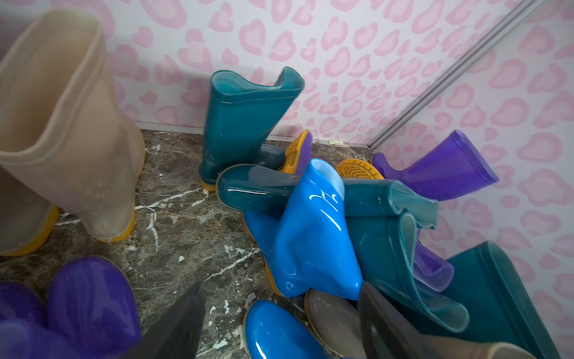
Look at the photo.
Prompt: A person stands in front of the camera, facing it. Which of their hands, right or left, is farther from the shiny purple rubber rain boot at 92,313?
Response: left

Prompt: Which way, left or right, is the wrong direction to pan the camera to centre the shiny purple rubber rain boot at 92,313?
Response: right

